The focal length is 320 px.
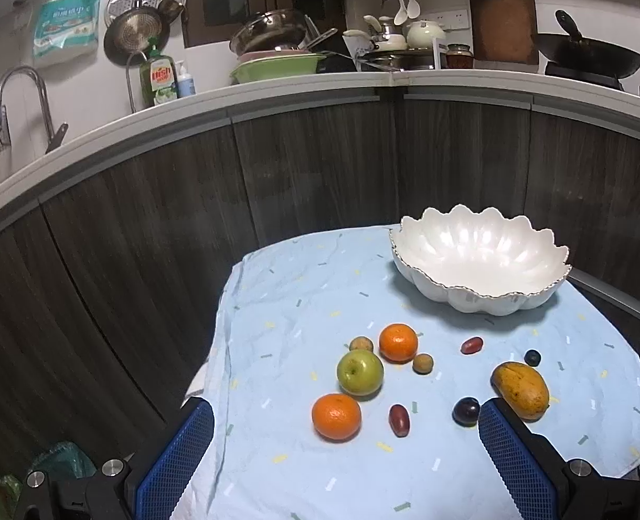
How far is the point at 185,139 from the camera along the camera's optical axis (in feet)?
1.78

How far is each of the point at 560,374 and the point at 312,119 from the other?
26.31 inches

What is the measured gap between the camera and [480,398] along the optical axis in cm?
28.1

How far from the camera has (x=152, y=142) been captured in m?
0.51

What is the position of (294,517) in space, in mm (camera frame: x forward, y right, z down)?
(204, -26, 211)

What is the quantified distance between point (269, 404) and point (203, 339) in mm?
440

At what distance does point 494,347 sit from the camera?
340 mm

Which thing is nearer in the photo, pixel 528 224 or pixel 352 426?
pixel 352 426

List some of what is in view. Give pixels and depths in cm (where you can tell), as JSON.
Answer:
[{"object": "green apple", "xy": [359, 372], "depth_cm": 29.9}, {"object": "sink tap", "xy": [43, 102]}, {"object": "yellow mango", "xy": [521, 390], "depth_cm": 24.5}, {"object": "light blue cloth", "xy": [350, 476], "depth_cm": 23.4}, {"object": "white scalloped bowl", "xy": [481, 261], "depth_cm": 50.6}]

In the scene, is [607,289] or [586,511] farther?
[607,289]

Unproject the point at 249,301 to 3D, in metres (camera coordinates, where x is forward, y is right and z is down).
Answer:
(0.488, -0.110, 0.063)

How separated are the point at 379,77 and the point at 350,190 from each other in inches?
12.16

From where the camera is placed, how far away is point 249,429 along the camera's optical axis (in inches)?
11.49

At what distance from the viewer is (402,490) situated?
21.2 centimetres

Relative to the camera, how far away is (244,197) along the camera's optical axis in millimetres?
657

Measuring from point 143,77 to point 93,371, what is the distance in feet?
2.76

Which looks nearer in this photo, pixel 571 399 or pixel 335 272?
pixel 571 399

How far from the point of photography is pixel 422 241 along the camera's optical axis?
1.768ft
